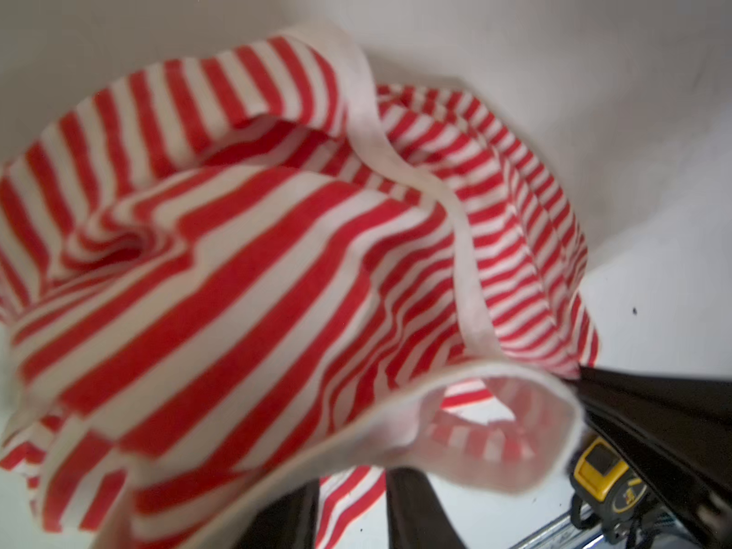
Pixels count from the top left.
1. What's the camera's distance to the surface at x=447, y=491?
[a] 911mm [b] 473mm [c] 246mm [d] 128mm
[c] 246mm
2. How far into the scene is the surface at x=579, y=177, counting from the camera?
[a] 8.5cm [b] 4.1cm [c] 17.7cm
[c] 17.7cm
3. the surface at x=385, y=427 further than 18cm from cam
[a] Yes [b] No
[b] No
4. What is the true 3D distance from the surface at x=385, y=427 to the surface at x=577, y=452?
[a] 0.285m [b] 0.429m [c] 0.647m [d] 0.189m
[a] 0.285m
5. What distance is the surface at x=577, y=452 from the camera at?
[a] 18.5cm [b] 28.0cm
[b] 28.0cm
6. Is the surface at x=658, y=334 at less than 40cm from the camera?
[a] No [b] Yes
[b] Yes
